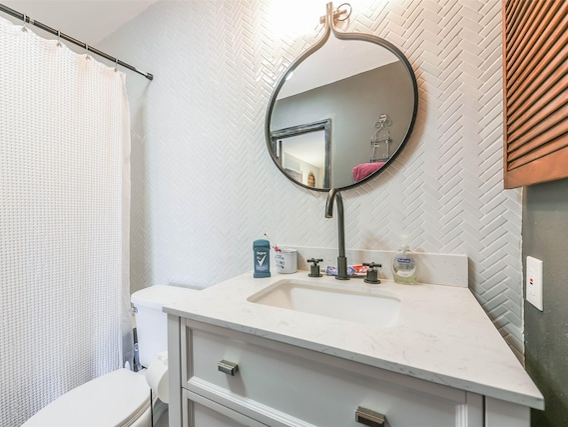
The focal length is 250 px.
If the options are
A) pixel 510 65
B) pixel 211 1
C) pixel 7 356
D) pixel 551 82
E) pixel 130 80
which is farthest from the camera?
pixel 130 80

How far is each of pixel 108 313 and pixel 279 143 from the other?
125cm

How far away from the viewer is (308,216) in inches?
42.3

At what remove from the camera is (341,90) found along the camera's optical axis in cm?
100

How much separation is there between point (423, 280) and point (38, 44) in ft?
6.13

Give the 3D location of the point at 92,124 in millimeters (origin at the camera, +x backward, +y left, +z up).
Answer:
(-1255, 998, 461)

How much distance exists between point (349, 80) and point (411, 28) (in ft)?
0.80

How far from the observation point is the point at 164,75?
57.5 inches

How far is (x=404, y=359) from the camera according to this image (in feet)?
1.43

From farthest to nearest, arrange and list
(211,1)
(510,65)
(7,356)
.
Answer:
(211,1), (7,356), (510,65)

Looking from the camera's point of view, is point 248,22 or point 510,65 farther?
point 248,22

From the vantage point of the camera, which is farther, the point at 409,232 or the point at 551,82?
the point at 409,232

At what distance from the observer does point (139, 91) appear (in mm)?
1583

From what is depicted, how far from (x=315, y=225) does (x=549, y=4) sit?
2.65 feet

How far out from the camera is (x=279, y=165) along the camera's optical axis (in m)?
1.11

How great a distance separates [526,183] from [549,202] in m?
0.06

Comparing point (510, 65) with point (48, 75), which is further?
point (48, 75)

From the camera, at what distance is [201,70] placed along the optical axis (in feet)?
4.36

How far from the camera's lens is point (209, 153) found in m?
1.31

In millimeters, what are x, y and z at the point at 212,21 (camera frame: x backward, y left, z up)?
(-1287, 378, 997)

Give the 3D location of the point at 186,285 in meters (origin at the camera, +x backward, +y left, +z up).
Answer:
(-1.40, 0.56, -0.41)

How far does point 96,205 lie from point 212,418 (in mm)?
1149

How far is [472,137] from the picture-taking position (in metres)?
0.83
